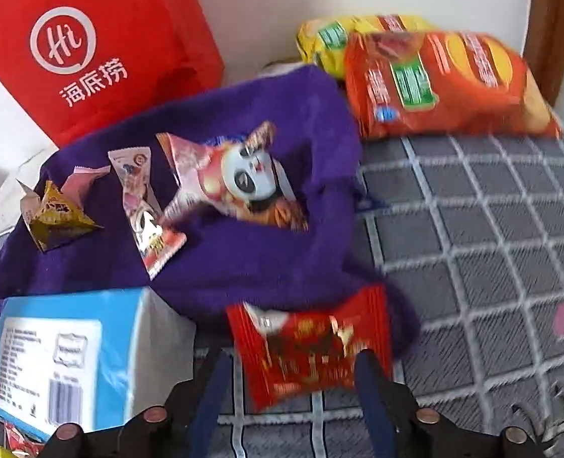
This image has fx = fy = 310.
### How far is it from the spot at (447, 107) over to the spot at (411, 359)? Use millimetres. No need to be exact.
183 mm

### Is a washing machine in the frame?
No

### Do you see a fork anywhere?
No

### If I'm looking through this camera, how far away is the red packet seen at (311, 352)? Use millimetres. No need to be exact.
125 mm

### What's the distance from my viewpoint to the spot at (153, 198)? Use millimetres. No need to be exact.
227 mm

